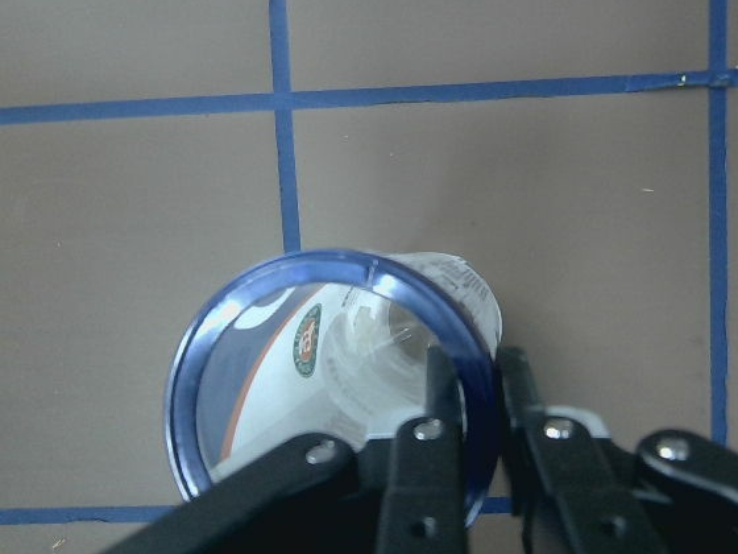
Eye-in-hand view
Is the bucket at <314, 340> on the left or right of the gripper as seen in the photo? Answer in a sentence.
Compared with the jaws, the bucket at <314, 340> is off to the left.
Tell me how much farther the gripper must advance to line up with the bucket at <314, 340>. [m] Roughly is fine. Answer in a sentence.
The forward distance from the fingertips along the gripper's pointing direction to the bucket at <314, 340> is 0.03 m.
